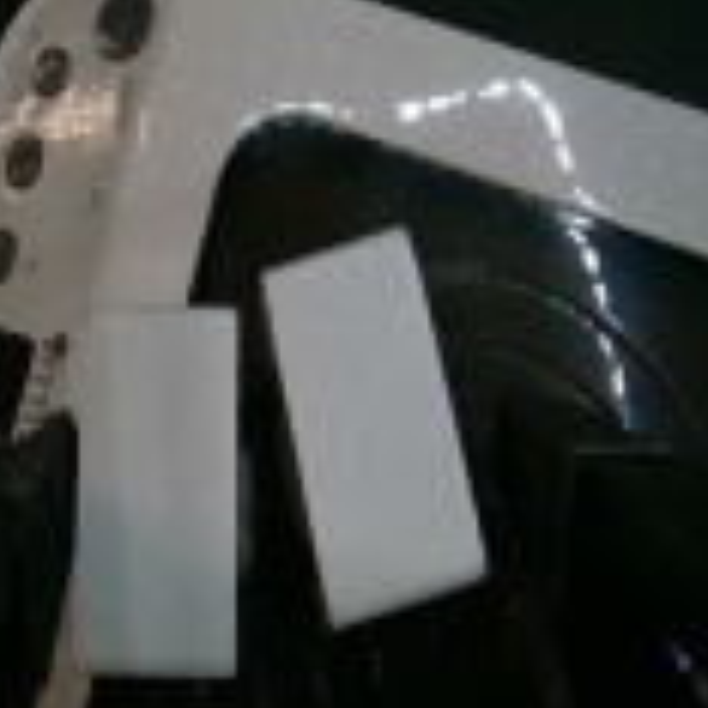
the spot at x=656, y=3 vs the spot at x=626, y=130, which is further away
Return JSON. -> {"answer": "spot at x=656, y=3"}
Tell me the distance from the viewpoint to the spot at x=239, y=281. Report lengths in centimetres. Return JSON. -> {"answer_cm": 17.0}
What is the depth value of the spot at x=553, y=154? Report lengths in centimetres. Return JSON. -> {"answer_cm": 17.6}
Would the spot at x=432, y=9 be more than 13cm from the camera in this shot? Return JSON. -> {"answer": true}
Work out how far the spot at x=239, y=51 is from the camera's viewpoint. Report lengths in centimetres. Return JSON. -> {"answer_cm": 17.6}
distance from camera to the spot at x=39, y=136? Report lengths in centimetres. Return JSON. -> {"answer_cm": 17.8}
